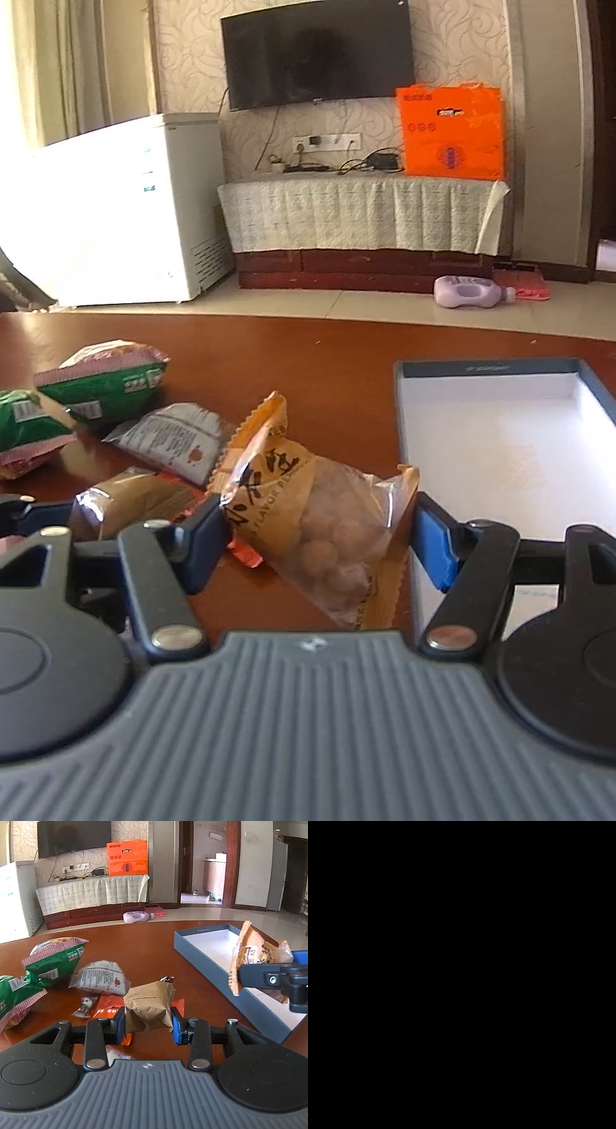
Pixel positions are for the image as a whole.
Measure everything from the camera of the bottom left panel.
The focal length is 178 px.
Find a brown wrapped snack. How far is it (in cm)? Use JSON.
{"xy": [149, 1004], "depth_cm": 13.8}
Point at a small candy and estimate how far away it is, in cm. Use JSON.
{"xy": [85, 1007], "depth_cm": 23.8}
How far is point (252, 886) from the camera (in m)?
2.464
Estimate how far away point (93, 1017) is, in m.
0.225
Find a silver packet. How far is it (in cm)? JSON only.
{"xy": [102, 976], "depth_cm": 26.5}
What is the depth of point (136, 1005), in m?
0.139
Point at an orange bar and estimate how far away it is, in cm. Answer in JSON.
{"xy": [109, 1009], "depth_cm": 22.4}
